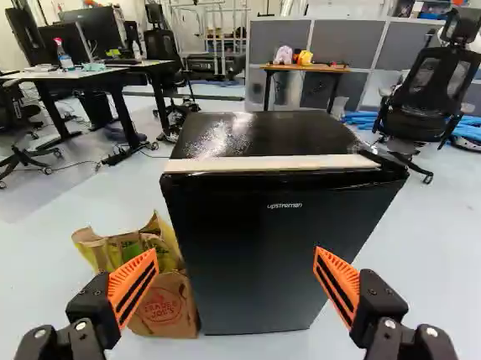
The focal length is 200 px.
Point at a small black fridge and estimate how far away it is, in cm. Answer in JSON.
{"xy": [267, 243], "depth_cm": 46.5}
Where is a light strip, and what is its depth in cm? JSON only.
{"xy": [275, 162], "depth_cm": 39.5}
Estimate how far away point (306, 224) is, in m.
0.430
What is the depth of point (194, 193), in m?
0.364
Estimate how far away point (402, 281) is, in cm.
103.8
